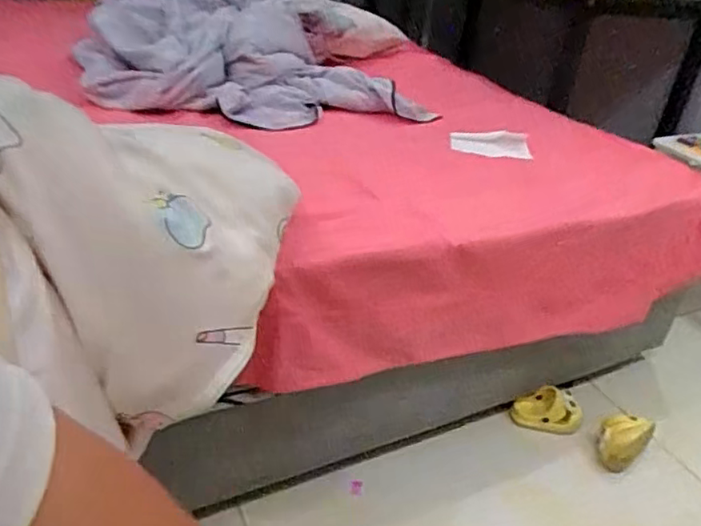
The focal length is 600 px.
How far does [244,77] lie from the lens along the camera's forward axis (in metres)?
1.242

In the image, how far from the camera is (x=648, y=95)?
6.628ft

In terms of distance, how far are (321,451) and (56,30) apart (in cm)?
106.7

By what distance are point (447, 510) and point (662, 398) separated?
2.005 ft

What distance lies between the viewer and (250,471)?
2.941ft

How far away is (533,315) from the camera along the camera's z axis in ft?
3.330

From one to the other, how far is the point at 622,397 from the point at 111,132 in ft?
3.786

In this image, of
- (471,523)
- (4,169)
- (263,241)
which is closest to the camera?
(4,169)

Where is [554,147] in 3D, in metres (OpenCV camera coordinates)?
(0.427, -0.240, 1.238)

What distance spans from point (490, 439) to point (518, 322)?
0.272 meters

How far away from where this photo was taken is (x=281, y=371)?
0.797 m

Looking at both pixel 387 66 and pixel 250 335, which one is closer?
pixel 250 335

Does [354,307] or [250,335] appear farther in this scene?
[354,307]

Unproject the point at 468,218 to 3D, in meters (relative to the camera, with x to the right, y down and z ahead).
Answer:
(0.221, -0.082, 1.118)

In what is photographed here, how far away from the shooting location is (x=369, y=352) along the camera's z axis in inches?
34.87

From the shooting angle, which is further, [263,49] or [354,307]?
[263,49]

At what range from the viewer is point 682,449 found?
120.1 centimetres

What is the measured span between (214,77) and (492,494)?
0.951 meters

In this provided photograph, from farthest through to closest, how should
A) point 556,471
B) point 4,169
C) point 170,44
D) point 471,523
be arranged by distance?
point 170,44, point 556,471, point 471,523, point 4,169

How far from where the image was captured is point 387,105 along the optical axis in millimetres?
1339

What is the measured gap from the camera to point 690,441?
1220mm

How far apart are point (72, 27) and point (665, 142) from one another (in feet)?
4.825

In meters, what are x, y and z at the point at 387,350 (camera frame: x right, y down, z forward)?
(0.056, 0.131, 0.901)
